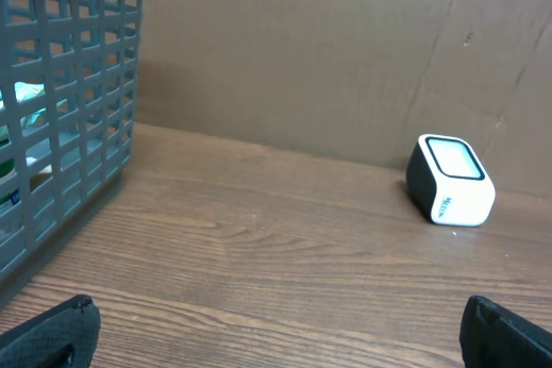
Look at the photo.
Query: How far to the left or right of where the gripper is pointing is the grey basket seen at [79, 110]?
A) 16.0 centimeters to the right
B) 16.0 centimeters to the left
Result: B
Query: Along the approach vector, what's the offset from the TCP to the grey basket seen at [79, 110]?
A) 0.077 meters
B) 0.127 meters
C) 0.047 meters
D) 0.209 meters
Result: D
